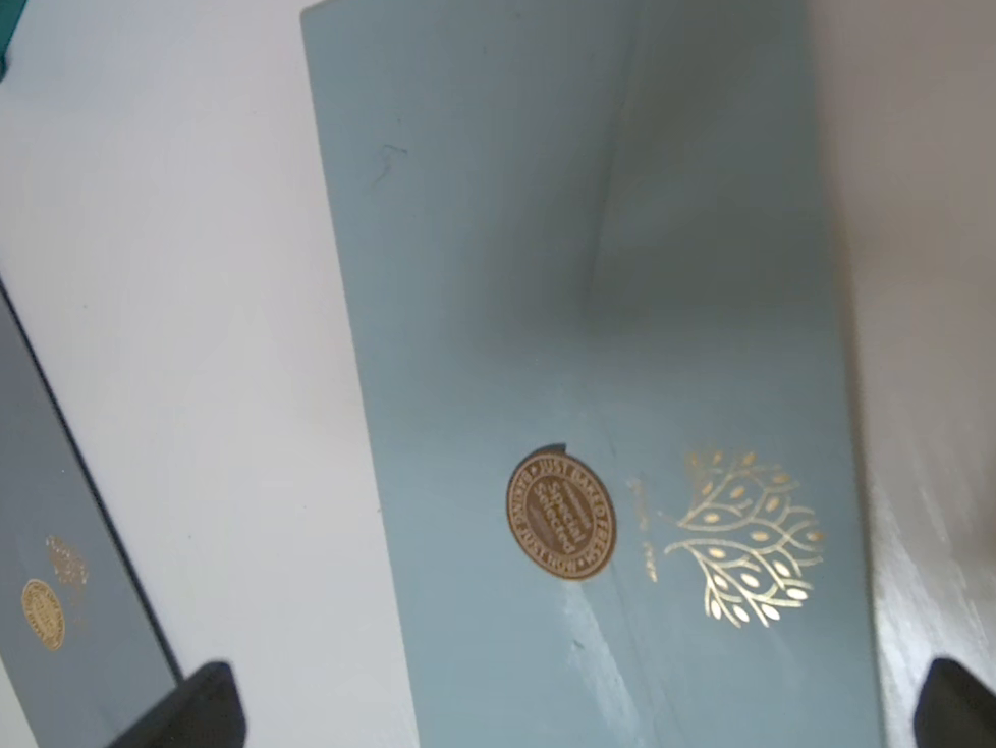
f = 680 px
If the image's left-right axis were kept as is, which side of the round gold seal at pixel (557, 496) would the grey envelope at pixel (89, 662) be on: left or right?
left
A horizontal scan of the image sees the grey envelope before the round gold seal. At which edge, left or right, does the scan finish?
right
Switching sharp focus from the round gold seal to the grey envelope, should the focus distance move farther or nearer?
farther
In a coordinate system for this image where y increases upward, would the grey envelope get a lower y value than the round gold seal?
yes
